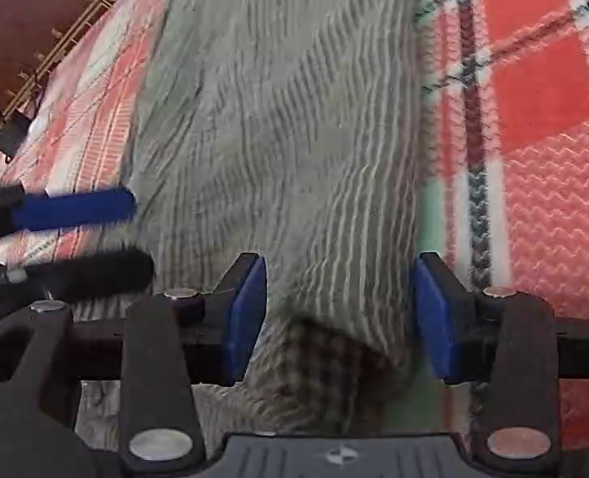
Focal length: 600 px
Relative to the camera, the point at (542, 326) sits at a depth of 8.7 cm.
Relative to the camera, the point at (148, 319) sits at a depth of 9.5 cm.
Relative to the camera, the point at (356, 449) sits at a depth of 6.3 cm.
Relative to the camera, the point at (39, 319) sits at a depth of 9.2 cm.
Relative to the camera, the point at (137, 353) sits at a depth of 8.3 cm.
